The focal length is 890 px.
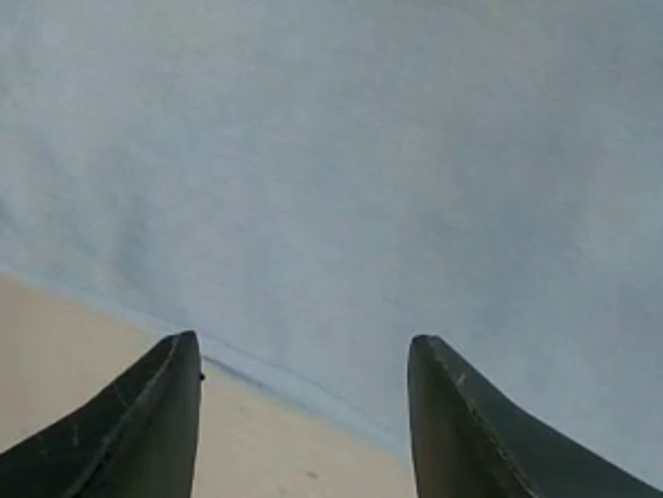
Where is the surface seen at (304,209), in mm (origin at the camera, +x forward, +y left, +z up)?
(293, 9, 13)

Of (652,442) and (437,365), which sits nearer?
(437,365)

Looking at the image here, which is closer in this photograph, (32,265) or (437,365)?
(437,365)

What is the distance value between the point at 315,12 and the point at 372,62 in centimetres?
2.4

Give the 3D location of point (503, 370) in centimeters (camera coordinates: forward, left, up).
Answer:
(28.1, -5.4, -3.8)

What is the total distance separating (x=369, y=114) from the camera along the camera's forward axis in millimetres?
275

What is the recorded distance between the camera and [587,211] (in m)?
0.26

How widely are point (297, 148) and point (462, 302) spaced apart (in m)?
0.07

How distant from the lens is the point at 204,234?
1.022 ft

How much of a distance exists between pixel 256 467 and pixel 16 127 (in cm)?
15.5

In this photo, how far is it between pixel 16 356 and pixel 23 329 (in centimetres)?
1.4

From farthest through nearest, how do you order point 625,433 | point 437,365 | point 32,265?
point 32,265
point 625,433
point 437,365

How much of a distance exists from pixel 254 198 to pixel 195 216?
25 millimetres

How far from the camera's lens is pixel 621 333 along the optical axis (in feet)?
0.86

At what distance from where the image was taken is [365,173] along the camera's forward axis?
0.922ft

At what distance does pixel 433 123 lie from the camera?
0.27m

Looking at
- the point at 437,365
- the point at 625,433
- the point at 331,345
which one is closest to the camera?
the point at 437,365

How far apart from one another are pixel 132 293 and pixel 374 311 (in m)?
0.10

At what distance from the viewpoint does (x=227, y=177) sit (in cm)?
30.1

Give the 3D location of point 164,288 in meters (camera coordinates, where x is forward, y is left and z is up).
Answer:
(0.325, 0.061, -0.014)

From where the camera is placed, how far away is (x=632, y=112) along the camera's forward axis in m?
0.24

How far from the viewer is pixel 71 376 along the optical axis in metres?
0.36

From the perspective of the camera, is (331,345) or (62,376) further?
(62,376)
